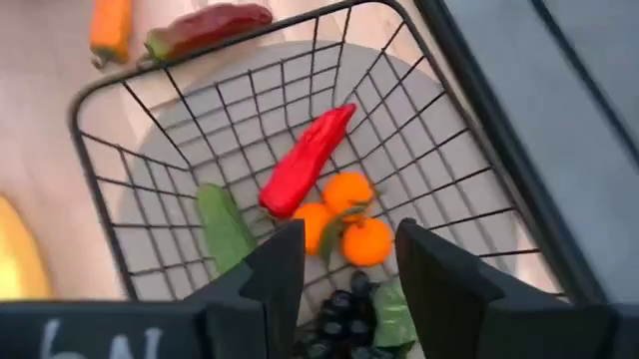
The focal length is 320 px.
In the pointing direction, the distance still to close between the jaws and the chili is 17 cm.
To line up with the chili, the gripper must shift left.
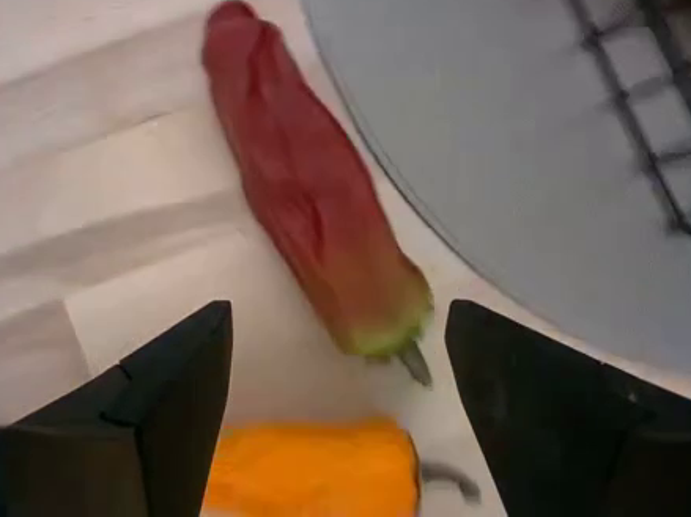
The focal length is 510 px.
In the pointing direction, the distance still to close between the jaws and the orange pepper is 2 cm.
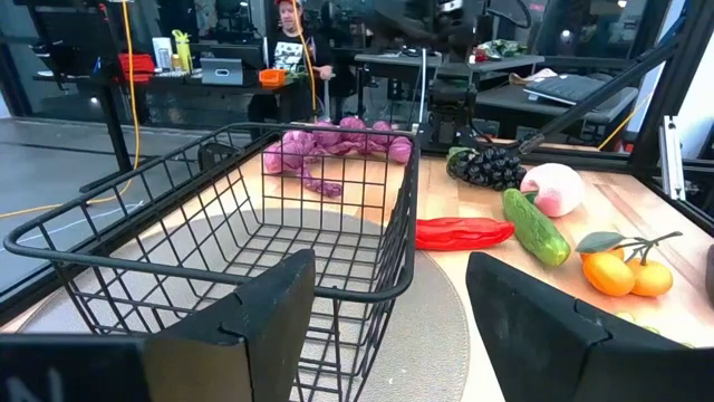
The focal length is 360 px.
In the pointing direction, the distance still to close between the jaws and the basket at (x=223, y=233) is 33 cm.
